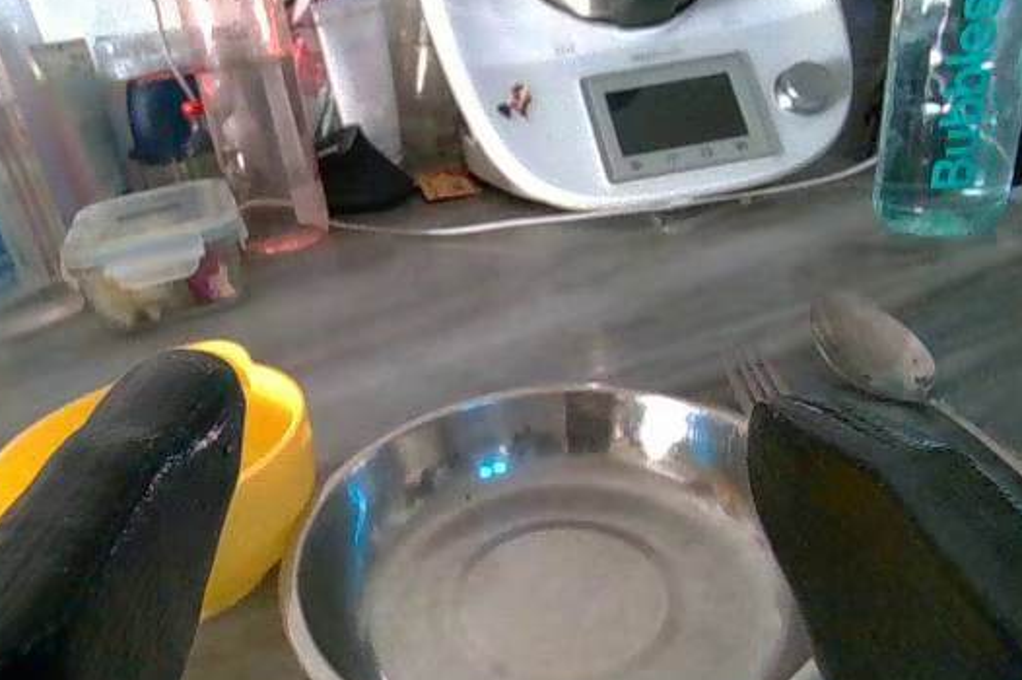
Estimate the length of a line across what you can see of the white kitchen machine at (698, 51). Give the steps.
Physical size ≈ 29.3 cm
Opposite edges: (438, 51), (850, 51)
Size in the image = 850 - 438 = 412 px
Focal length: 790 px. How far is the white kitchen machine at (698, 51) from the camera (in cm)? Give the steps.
Distance = focal length * physical size / size in the image = 790 * 29.3 / 412 = 56.2 cm
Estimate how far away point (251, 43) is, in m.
0.568
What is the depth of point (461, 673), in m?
0.223
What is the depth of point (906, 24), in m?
0.429
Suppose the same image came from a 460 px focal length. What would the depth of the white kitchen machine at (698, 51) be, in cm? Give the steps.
Distance = focal length * physical size / size in the image = 460 * 29.3 / 412 = 32.7 cm
